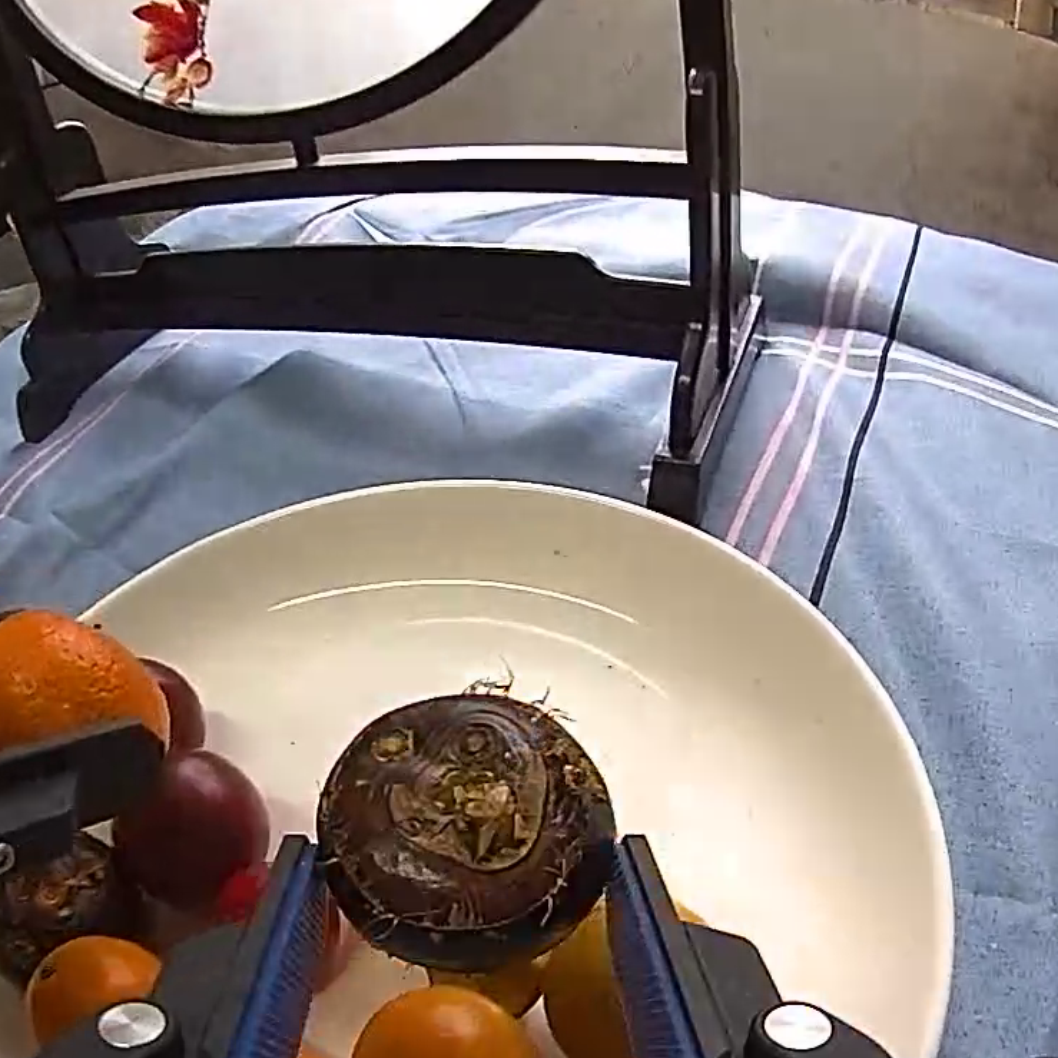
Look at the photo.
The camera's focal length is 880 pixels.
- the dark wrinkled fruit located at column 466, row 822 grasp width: 0.040 meters
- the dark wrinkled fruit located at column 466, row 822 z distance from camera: 0.110 meters
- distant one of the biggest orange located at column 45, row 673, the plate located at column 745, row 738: the plate
